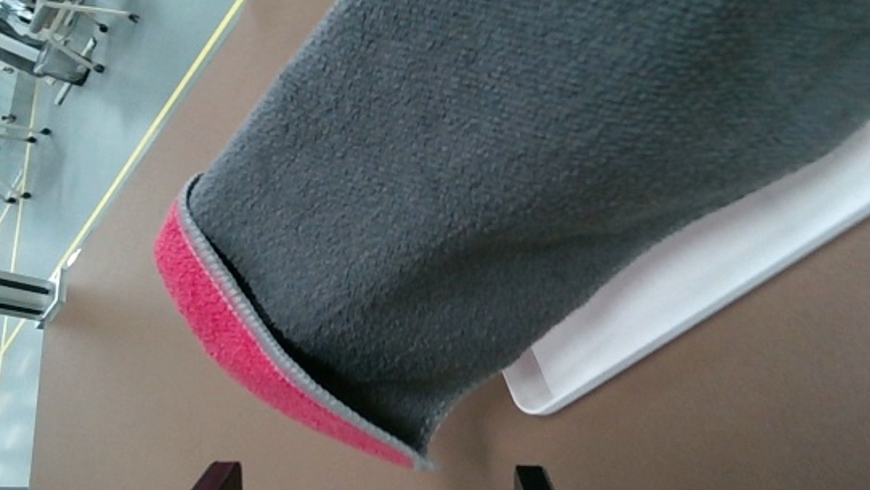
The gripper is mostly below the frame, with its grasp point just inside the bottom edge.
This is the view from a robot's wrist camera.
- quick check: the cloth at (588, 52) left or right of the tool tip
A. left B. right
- B.
